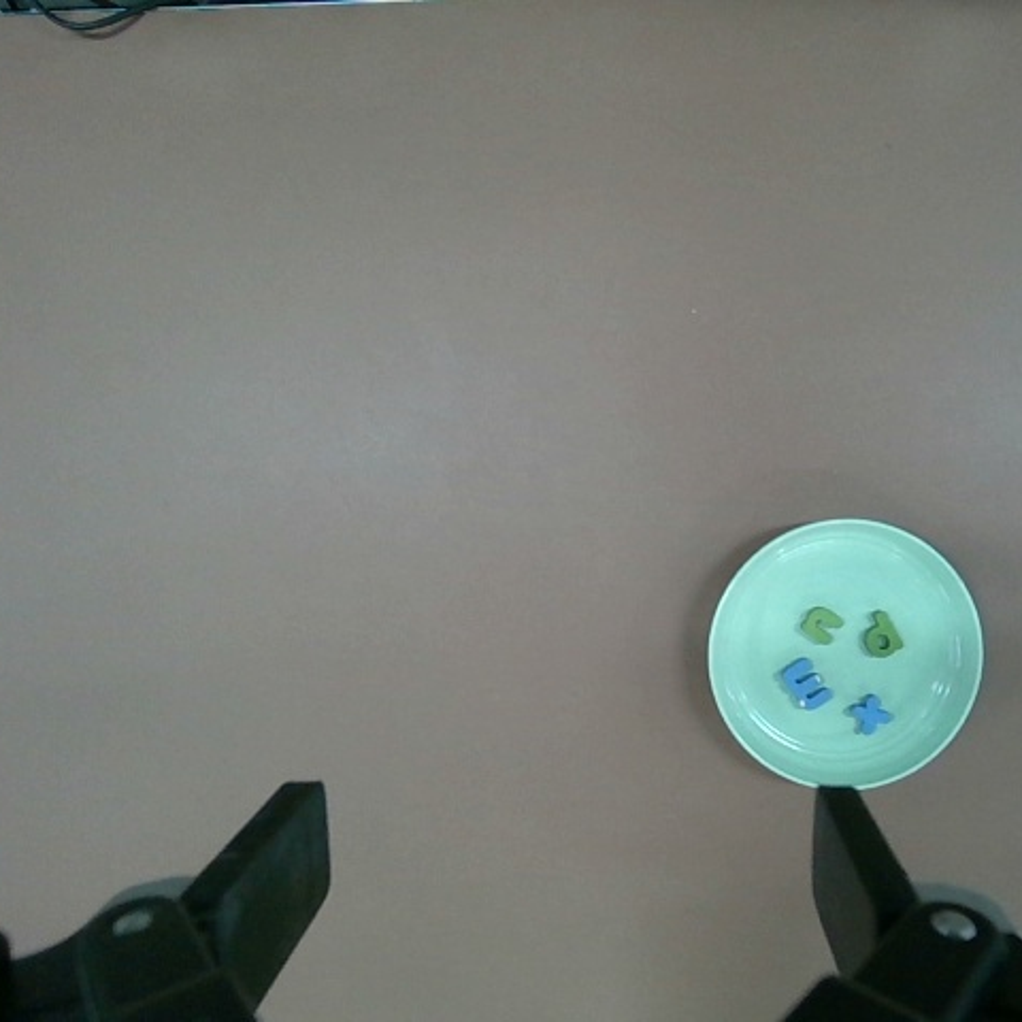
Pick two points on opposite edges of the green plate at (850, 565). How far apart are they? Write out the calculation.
Actual span ≈ 19.8 cm
Edges: (710, 653), (982, 653)
Span in the image = 982 - 710 = 272 px
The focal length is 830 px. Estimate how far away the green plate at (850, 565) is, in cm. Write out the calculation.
Depth = focal length · actual span / span in the image = 830 · 19.8 / 272 = 60.4 cm
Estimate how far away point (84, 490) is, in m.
0.628
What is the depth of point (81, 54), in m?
0.614
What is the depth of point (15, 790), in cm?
63.9
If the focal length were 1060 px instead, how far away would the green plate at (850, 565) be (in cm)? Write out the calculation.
Depth = focal length · actual span / span in the image = 1060 · 19.8 / 272 = 77.2 cm
